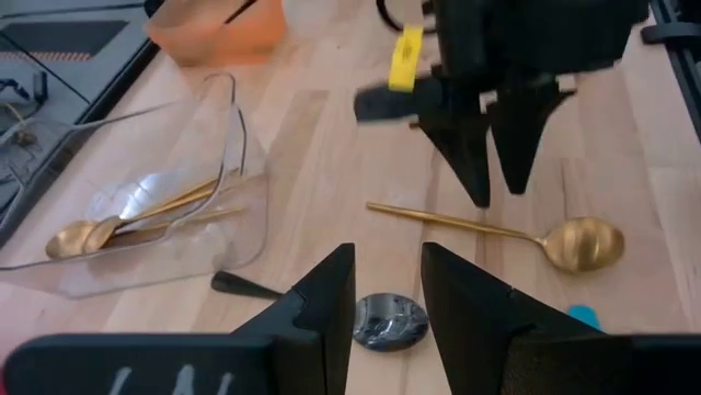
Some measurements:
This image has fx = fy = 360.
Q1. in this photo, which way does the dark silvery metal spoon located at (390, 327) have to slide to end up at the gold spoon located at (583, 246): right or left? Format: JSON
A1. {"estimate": "right"}

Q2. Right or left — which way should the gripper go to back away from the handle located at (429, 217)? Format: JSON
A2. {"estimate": "left"}

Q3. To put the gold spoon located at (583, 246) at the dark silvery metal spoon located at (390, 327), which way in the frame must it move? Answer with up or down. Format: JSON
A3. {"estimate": "down"}

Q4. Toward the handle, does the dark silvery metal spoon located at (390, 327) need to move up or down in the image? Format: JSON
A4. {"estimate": "up"}

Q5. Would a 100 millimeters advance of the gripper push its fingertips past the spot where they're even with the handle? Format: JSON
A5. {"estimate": false}

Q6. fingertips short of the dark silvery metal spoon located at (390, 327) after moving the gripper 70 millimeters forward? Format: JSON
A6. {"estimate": true}

